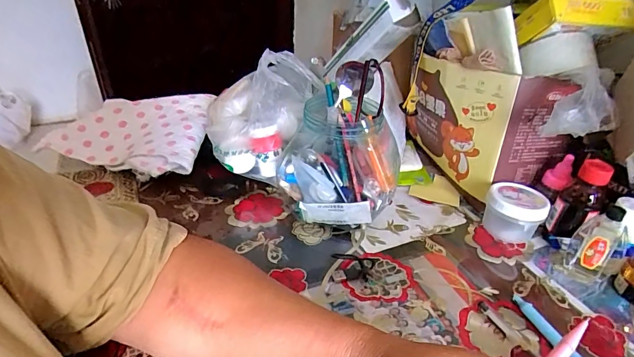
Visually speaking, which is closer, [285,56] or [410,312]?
[410,312]

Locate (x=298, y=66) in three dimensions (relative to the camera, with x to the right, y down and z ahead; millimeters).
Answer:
(-24, -145, 500)

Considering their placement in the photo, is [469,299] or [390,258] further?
[390,258]

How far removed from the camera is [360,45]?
21.82 inches

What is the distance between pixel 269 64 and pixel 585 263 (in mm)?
426

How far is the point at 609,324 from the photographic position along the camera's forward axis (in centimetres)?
34.3

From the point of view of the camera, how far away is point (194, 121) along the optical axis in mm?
563

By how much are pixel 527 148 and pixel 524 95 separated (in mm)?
72

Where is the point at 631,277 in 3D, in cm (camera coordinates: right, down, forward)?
(32.8, 10.4, 37.8)

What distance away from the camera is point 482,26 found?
1.392 feet

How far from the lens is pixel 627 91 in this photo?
378 mm

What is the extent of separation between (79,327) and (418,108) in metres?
0.468

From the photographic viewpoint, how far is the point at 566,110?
348 millimetres

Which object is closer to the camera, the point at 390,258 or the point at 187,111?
the point at 390,258

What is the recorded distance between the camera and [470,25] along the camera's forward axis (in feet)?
1.407

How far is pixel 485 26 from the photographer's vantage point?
423 mm

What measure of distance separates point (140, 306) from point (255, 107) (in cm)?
26.5

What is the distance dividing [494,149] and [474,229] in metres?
0.101

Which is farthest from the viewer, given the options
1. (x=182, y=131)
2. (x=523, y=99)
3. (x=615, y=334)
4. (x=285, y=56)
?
(x=182, y=131)

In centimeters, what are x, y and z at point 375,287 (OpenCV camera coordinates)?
(5.9, 11.1, 37.8)

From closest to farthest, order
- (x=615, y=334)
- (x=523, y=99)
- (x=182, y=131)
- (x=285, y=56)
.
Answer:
(x=615, y=334)
(x=523, y=99)
(x=285, y=56)
(x=182, y=131)

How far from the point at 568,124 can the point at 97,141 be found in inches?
22.62

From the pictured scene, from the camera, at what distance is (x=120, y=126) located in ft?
1.805
